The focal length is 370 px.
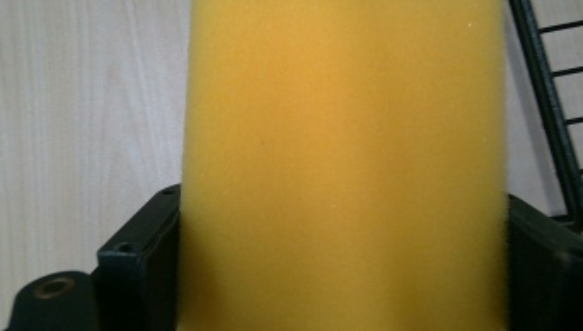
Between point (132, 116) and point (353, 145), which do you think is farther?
point (132, 116)

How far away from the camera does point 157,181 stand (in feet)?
0.569

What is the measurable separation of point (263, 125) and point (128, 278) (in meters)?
0.034

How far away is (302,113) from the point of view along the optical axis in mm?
65

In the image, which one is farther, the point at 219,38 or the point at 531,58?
the point at 531,58

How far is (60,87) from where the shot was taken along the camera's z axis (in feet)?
0.607

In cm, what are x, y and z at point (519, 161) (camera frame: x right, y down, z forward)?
(10.0, -0.2, 16.2)

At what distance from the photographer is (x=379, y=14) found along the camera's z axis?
67mm

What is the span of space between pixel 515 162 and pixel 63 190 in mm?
208

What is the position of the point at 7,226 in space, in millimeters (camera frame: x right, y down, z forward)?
(-134, 29, 174)

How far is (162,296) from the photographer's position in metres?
0.068

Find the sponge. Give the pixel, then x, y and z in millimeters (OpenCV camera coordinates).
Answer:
(343, 176), at (9, 2, 64)

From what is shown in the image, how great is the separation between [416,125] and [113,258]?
5.6cm

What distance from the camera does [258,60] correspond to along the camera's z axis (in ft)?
0.221

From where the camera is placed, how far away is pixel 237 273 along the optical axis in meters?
0.065

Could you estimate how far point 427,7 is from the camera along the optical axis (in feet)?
0.218

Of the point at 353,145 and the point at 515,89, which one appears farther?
the point at 515,89
